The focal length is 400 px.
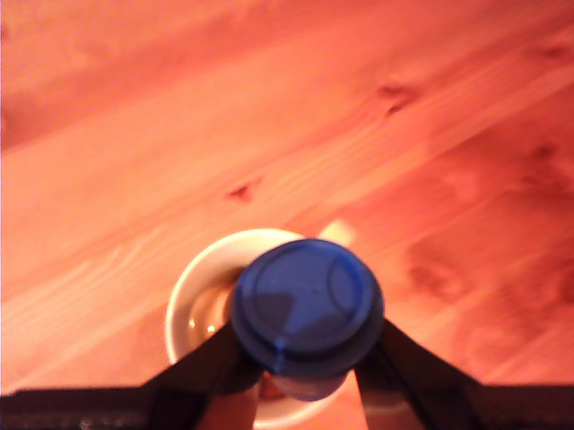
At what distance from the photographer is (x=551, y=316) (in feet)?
0.855

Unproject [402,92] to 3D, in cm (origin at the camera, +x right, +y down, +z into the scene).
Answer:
(8.3, -9.3, 30.1)

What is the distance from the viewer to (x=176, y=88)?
282mm

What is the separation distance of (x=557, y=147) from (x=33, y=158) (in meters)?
0.362

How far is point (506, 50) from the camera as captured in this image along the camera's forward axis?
32.5 centimetres

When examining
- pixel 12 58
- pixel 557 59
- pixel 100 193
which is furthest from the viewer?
pixel 557 59

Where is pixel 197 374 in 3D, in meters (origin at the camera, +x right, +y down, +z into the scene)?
(-0.018, 0.031, 0.082)

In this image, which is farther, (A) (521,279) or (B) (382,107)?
(B) (382,107)

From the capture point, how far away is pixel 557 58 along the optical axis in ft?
1.077

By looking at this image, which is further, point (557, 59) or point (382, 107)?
point (557, 59)

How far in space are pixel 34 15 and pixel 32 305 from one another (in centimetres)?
20.7

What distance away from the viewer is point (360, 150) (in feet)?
0.928

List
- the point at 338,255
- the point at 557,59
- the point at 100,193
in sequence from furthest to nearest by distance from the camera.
the point at 557,59 > the point at 100,193 > the point at 338,255

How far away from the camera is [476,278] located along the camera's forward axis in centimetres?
26.3

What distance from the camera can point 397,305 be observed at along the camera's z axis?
0.827 feet

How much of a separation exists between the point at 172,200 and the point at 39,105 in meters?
0.110

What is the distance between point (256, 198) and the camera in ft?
0.864

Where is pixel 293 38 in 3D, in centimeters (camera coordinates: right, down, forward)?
(0.3, -13.6, 30.6)

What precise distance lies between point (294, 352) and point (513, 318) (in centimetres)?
22.4

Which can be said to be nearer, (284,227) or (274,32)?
(284,227)

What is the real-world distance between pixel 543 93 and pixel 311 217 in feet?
0.699

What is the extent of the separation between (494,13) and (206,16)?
23.4 centimetres

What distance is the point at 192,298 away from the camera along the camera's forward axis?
0.564 ft
